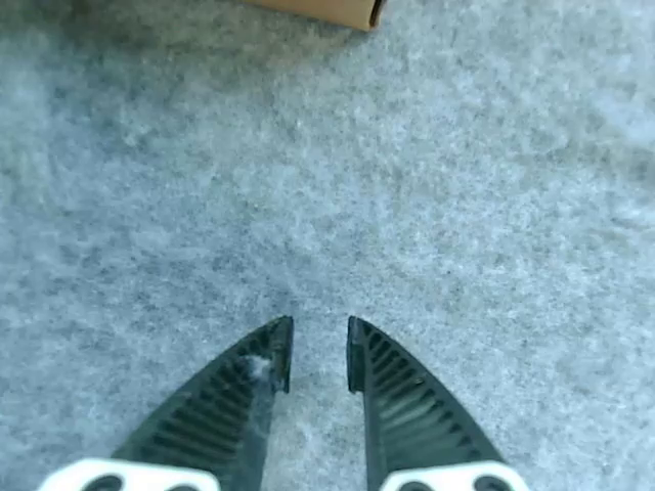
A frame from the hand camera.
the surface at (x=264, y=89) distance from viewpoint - 0.136 metres
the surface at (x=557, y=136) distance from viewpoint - 0.144 metres
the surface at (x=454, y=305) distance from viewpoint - 0.135 metres
